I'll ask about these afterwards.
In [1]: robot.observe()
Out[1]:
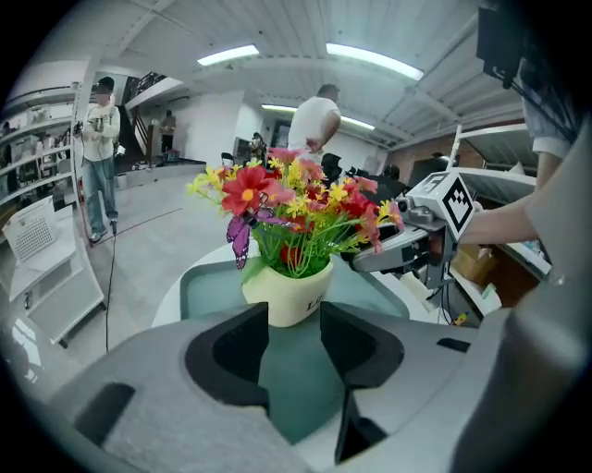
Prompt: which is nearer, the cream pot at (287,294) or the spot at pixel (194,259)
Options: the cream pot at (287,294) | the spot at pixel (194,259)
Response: the cream pot at (287,294)

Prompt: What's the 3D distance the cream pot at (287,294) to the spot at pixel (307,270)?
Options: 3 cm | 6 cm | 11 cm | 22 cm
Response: 3 cm

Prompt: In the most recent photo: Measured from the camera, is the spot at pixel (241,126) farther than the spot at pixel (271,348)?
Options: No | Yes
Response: Yes

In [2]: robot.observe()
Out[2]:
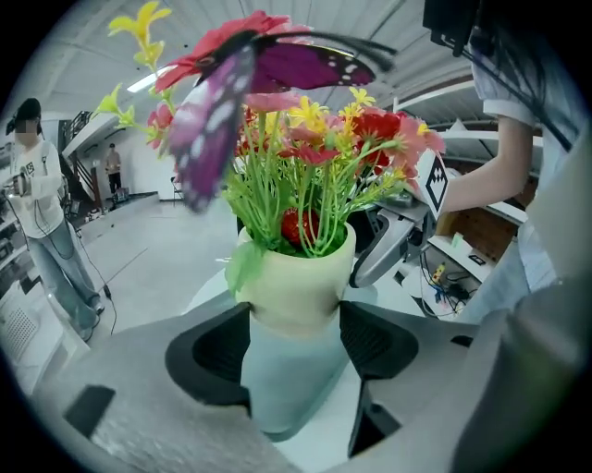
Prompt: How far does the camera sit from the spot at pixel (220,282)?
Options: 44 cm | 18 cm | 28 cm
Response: 28 cm

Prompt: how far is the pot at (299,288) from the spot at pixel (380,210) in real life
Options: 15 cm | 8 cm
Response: 15 cm

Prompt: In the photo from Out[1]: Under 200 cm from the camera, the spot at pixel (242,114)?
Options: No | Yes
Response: No

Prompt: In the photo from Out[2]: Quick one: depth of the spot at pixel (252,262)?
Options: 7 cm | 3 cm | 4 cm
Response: 7 cm

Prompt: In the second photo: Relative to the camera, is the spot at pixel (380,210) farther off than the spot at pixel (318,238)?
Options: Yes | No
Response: Yes

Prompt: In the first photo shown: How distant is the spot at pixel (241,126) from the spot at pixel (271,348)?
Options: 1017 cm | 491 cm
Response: 491 cm

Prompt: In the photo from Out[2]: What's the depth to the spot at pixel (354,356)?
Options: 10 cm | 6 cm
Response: 6 cm

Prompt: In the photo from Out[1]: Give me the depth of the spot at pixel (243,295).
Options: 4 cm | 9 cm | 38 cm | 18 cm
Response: 18 cm

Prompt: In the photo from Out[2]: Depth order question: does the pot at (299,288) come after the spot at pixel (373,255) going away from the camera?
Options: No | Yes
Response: No

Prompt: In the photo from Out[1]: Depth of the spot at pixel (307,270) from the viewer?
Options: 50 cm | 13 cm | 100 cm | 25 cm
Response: 13 cm

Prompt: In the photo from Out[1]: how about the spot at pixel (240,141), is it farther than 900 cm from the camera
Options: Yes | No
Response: No

